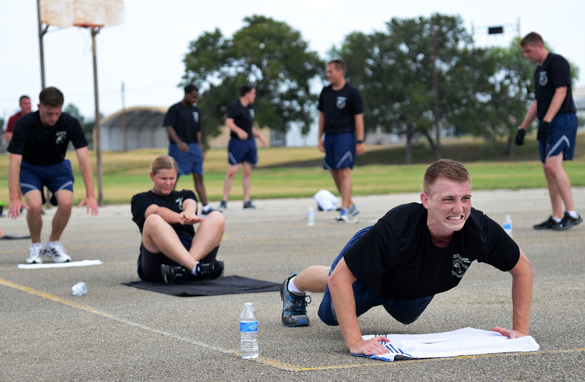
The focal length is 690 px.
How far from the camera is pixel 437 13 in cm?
6131

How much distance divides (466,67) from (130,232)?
53.1 m

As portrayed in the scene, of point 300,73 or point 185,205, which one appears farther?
point 300,73

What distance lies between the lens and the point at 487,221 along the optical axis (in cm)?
366

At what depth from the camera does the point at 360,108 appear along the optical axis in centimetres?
1160

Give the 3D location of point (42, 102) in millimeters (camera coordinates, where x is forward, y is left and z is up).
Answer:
(7277, 2623, 927)

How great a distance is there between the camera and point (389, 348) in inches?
147

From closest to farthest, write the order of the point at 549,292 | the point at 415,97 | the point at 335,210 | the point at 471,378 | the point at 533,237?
the point at 471,378 → the point at 549,292 → the point at 533,237 → the point at 335,210 → the point at 415,97

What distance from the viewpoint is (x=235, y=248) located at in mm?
8875

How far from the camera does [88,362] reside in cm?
375

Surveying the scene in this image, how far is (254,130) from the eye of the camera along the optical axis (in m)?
15.2

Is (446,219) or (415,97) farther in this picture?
(415,97)

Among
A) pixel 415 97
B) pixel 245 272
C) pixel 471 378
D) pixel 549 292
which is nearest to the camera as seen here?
pixel 471 378

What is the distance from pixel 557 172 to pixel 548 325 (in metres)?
5.26

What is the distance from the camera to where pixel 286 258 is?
7.79 meters

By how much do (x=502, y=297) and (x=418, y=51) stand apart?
190ft

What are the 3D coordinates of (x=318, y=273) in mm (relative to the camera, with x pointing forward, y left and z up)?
(4242, -157, -506)

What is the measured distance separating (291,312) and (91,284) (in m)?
2.61

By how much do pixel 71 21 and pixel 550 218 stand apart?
1125 centimetres

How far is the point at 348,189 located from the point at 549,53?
12.4ft

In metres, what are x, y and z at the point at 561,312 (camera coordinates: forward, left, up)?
(4.79, -1.86, -0.84)

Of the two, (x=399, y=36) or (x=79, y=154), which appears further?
(x=399, y=36)

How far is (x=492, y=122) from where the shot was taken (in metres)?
58.3
